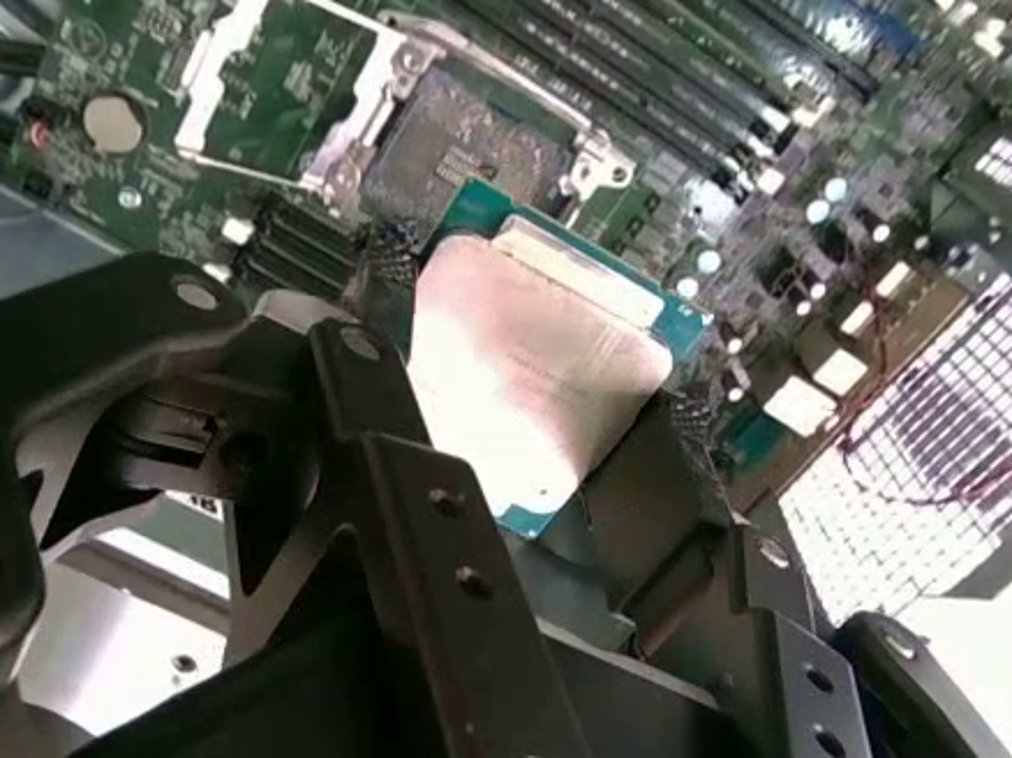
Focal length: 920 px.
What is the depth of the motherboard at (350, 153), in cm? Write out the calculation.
Physical span ≈ 33.1 cm
Edge pixels: (15, 153), (950, 153)
Apparent span = 950 - 15 = 935 px
Distance from the camera = focal length · physical span / apparent span = 920 · 33.1 / 935 = 32.6 cm
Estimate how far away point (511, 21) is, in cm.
29.9
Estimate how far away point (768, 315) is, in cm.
35.1
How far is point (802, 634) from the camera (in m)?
0.099
